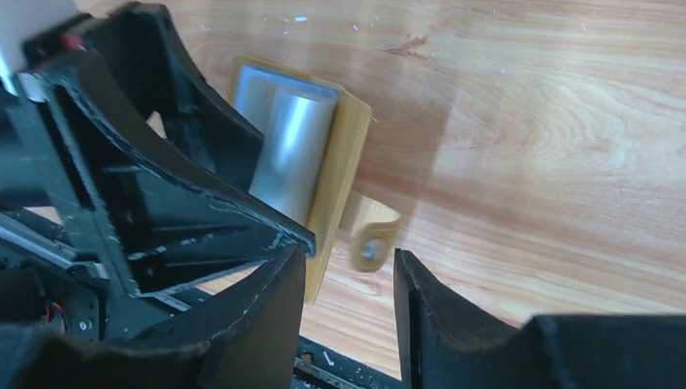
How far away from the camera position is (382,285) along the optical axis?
0.26 m

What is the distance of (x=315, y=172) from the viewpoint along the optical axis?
21.5cm

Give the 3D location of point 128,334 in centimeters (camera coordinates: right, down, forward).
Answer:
(-20.1, 13.1, 39.5)

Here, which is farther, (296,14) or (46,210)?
(46,210)

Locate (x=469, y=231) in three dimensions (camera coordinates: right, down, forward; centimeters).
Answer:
(7.1, 2.1, 23.0)

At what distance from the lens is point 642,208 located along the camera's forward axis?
7.45 inches

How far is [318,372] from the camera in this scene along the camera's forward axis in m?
0.31

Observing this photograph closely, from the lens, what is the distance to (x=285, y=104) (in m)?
0.21

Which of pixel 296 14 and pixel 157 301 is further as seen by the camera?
pixel 157 301

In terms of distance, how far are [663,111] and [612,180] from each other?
0.04 m

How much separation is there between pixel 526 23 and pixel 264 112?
0.14 metres

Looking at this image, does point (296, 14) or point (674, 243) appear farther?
point (296, 14)

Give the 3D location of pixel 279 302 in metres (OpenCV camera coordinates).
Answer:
(-0.016, 0.028, 0.109)

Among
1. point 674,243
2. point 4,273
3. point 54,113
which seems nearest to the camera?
point 54,113

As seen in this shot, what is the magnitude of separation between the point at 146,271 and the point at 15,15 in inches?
4.07

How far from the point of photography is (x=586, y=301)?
0.21 metres

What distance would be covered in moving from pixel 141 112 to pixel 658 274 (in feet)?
0.85

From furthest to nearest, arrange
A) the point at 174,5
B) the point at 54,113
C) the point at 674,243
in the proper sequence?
the point at 174,5
the point at 674,243
the point at 54,113

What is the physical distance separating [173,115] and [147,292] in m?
0.09

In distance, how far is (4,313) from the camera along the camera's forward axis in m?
0.39

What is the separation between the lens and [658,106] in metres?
0.18

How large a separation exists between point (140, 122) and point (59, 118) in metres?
0.03

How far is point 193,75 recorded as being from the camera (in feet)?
0.69
